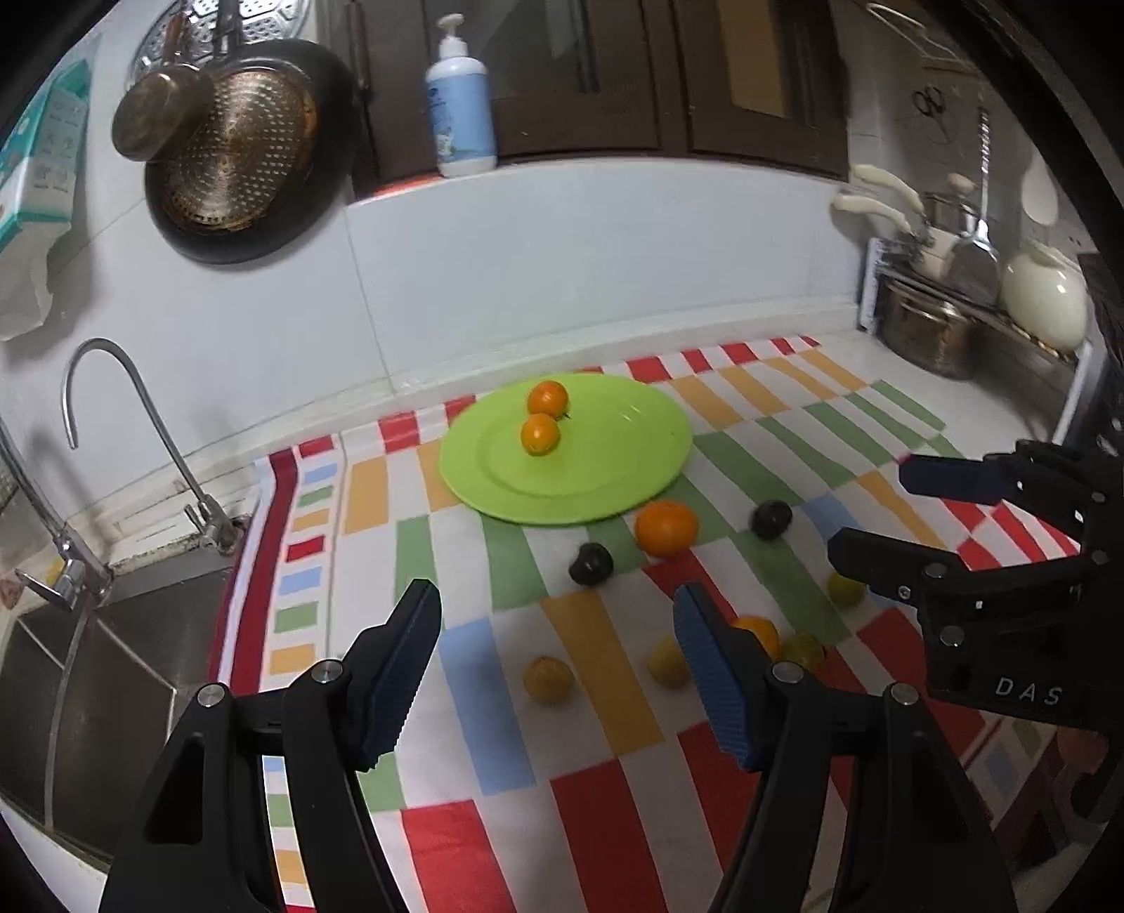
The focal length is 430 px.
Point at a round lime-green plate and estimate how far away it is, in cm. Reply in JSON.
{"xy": [622, 448], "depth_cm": 36.9}
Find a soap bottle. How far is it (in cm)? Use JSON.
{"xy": [466, 112], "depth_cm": 29.0}
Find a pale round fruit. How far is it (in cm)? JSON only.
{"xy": [548, 680], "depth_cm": 20.0}
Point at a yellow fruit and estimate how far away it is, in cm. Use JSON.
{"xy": [540, 435], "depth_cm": 36.3}
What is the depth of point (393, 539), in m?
0.321
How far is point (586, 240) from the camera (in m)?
0.401
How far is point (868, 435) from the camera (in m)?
0.352
